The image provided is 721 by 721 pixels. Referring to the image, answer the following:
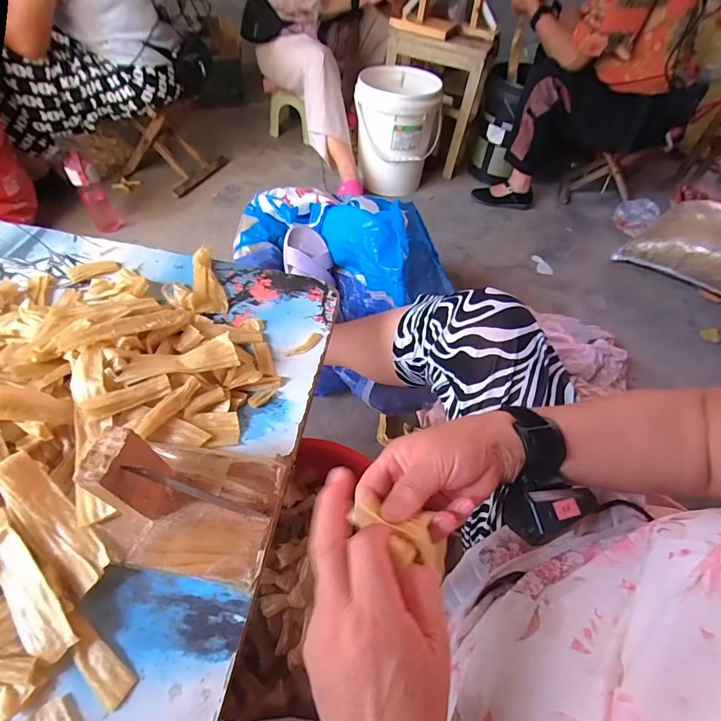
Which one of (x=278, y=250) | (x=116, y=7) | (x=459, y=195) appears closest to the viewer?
(x=278, y=250)

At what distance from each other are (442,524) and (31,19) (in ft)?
4.488

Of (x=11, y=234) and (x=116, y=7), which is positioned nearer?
(x=11, y=234)

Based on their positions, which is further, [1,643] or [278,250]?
[278,250]

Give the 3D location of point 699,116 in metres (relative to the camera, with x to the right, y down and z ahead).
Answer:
(1.261, -0.905, 1.472)

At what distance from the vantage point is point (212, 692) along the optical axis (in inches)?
9.57

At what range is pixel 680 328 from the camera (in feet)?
3.764

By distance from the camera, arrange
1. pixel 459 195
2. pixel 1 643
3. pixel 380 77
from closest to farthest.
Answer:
pixel 1 643 < pixel 380 77 < pixel 459 195

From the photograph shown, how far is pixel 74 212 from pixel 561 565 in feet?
5.103

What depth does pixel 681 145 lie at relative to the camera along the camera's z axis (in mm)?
1642

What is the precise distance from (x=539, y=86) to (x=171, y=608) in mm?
1423

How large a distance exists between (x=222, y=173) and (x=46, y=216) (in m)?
0.575

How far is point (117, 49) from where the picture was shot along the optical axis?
1002 millimetres

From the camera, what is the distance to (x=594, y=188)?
153.9cm

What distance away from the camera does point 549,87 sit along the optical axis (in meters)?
1.142

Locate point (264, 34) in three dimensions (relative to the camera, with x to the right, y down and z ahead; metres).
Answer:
(-0.296, -1.003, 1.219)

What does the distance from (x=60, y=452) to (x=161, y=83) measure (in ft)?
3.818

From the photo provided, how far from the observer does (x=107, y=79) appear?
1.030 metres

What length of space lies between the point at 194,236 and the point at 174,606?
1170 millimetres

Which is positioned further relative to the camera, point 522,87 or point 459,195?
point 459,195

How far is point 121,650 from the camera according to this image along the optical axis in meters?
0.252

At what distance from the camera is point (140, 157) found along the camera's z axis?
4.253 feet

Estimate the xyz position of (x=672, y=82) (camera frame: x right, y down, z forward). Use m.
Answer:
(0.845, -0.754, 1.074)
